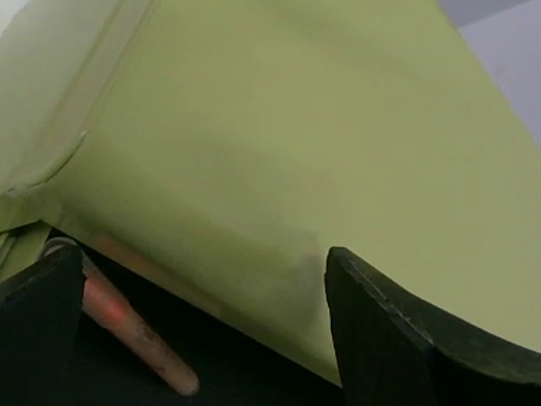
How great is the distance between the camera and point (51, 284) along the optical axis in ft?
0.39

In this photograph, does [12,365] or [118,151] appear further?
[118,151]

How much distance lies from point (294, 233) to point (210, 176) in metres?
0.03

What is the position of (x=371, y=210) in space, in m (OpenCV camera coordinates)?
(0.032, 0.002, 0.182)

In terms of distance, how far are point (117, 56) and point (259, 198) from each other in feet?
0.17

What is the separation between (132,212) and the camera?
0.406 feet

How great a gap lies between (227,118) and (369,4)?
7.7 cm

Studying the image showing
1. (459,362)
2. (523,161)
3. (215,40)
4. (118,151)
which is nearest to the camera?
(459,362)

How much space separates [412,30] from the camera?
20.4 centimetres

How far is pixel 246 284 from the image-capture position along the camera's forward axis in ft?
0.49

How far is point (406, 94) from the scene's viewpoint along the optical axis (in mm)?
199

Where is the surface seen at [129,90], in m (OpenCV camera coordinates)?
(-0.031, -0.025, 0.121)

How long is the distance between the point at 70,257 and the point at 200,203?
1.36 inches

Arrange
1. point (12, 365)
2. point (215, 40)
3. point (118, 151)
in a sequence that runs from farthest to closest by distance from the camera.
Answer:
point (215, 40)
point (118, 151)
point (12, 365)

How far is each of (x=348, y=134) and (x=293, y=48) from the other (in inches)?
1.29

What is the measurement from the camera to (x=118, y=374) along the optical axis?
8.84 inches

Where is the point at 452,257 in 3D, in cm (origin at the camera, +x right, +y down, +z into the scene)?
(6.8, 2.0, 21.6)

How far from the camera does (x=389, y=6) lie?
19.4cm

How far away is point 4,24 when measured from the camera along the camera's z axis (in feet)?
0.96

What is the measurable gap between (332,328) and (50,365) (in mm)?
66

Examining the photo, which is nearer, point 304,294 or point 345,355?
point 345,355

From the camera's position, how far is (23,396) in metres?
0.10

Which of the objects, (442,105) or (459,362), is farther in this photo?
(442,105)
